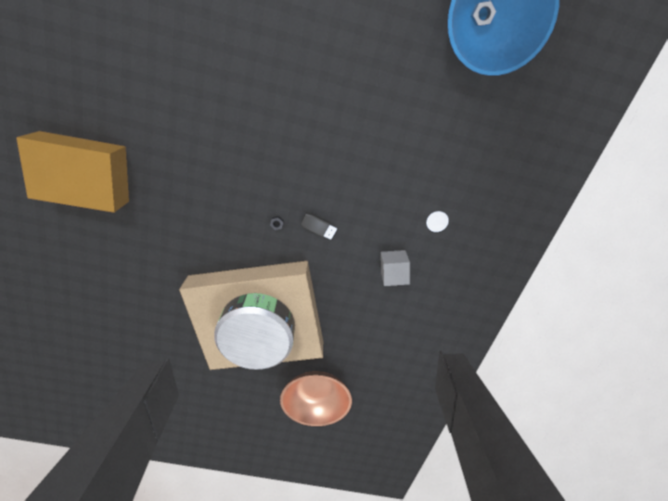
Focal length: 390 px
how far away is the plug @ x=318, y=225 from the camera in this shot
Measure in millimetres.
416 millimetres.
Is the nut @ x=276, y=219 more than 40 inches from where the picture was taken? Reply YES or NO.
NO
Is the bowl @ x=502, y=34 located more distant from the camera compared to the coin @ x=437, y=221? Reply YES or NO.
NO
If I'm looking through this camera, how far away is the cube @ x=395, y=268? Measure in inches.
Close to 16.4 inches.
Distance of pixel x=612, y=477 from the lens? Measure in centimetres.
It's about 171.2 centimetres away.
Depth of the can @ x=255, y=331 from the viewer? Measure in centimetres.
The can @ x=255, y=331 sits about 40.7 centimetres away.
